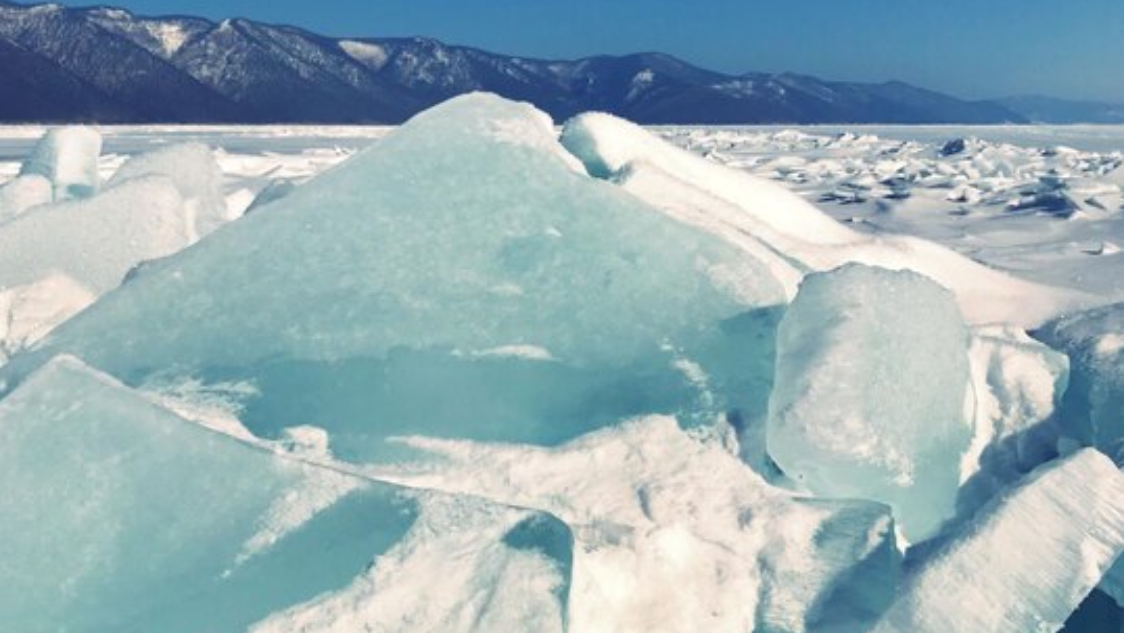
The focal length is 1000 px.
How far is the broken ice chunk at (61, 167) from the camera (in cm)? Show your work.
Opposite edges: (21, 166), (99, 165)
True span ≈ 29.5 cm
Span in pixels = √((99 − 21)² + (166 − 165)²) = 78 px
Depth = focal length × true span / span in pixels = 1000 × 29.5 / 78 = 378.2 cm
